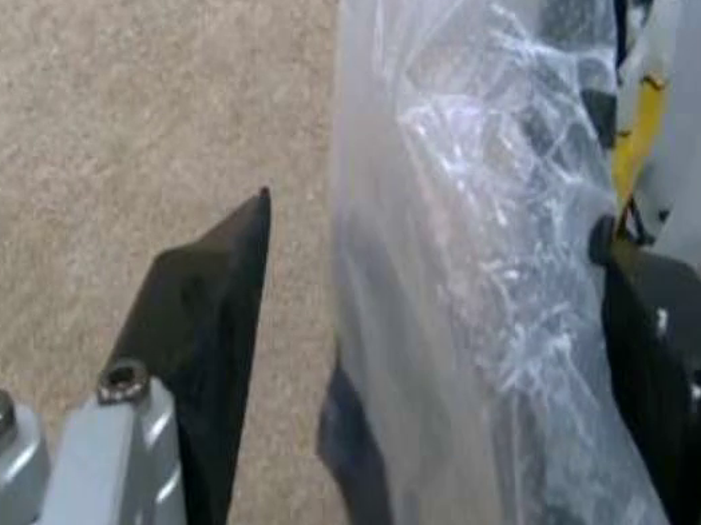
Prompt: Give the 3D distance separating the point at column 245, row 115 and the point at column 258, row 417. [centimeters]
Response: 12.6

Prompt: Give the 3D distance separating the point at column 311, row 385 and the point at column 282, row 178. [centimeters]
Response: 8.6

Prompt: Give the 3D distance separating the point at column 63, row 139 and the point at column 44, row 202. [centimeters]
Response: 2.9

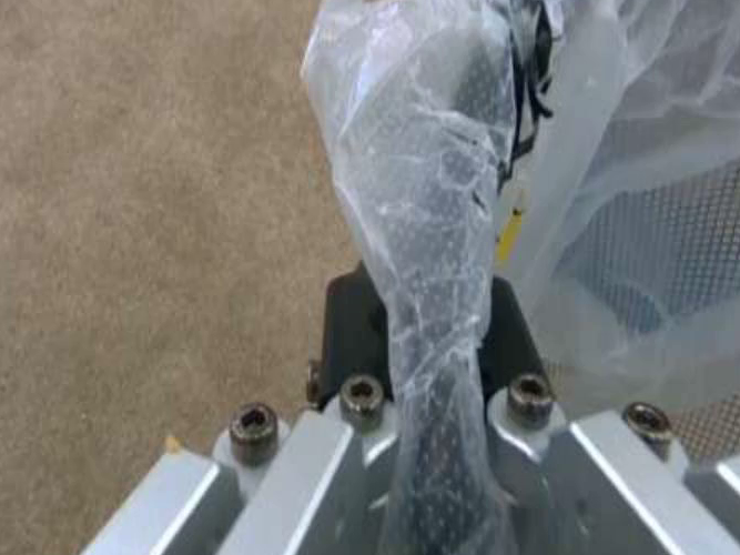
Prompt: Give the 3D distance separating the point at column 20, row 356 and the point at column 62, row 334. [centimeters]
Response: 3.0

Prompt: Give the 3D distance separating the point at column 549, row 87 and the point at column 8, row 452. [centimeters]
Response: 39.0

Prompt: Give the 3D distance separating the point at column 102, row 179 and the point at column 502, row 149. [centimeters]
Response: 46.9

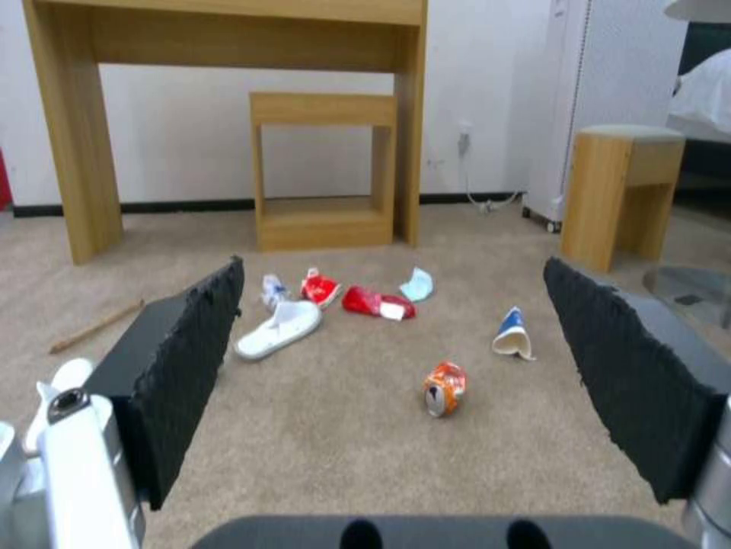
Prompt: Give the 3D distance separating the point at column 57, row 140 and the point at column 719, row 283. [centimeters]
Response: 240.6

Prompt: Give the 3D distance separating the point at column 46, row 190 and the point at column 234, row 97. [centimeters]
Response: 100.0

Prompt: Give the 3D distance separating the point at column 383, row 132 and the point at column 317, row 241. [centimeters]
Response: 46.8

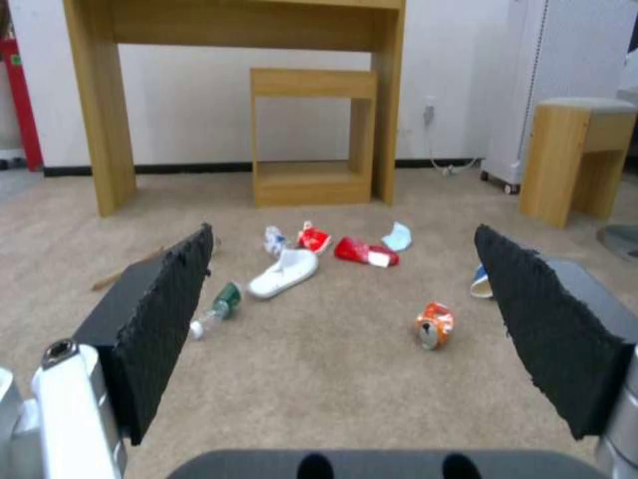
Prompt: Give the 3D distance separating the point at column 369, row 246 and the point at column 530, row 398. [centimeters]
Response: 57.6

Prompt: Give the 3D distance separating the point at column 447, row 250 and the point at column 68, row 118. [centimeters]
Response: 208.9

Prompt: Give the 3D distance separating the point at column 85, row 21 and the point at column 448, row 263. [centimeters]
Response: 156.8

